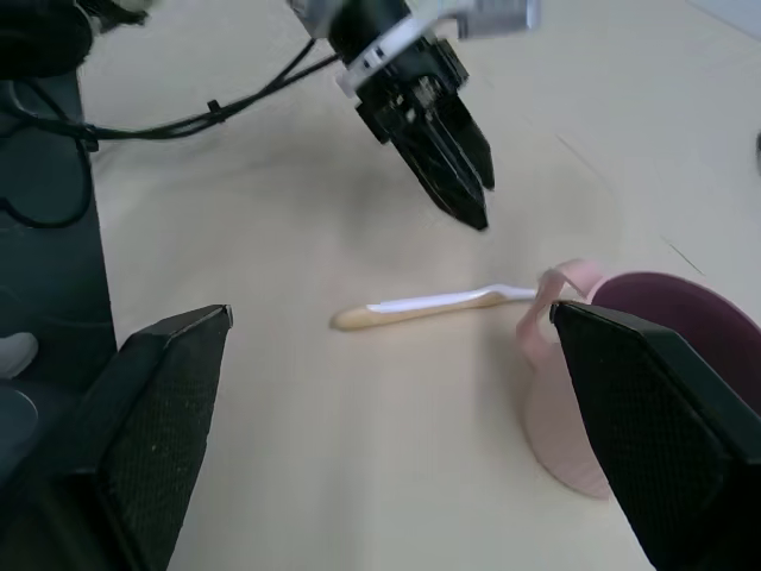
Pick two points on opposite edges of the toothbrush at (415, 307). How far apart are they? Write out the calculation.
Physical span ≈ 13.0 cm
Edges: (331, 322), (528, 289)
Apparent span = √((528 − 331)² + (322 − 289)²) = 200 px
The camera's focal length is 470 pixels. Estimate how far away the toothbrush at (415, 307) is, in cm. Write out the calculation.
Distance = focal length × physical span ÷ apparent span = 470 × 13.0 ÷ 200 = 30.6 cm
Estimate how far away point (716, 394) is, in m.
0.06
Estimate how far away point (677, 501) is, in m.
0.06
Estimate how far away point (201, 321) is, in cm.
8.7
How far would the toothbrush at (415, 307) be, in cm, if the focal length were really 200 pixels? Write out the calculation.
Distance = focal length × physical span ÷ apparent span = 200 × 13.0 ÷ 200 = 13.0 cm
